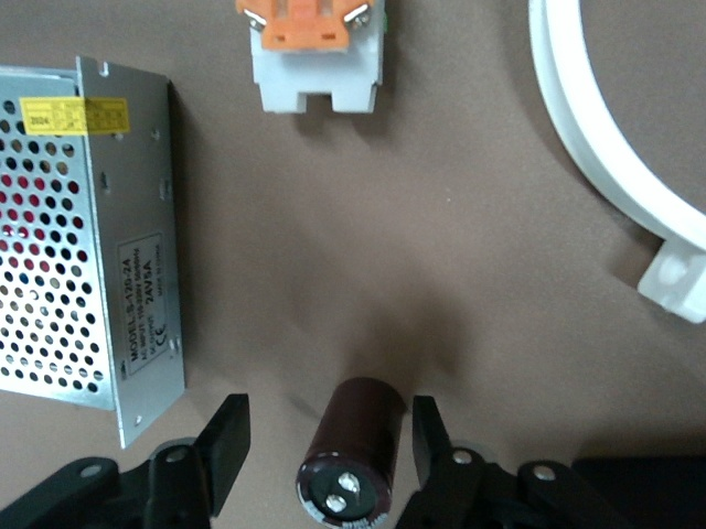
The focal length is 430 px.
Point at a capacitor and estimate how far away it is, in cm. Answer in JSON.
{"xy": [352, 464], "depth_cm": 12.4}
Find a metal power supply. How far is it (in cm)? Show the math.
Pixel: (89, 231)
Edge pixels: (92, 58), (92, 407)
Size in the image = 407 - 58 = 349 px
Actual size ~ 11.2 cm
Distance from the camera = focal length * actual size / size in the image = 430 * 11.2 / 349 = 13.8 cm
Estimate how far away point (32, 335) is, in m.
0.144
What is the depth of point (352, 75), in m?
0.115
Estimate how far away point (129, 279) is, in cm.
14.2
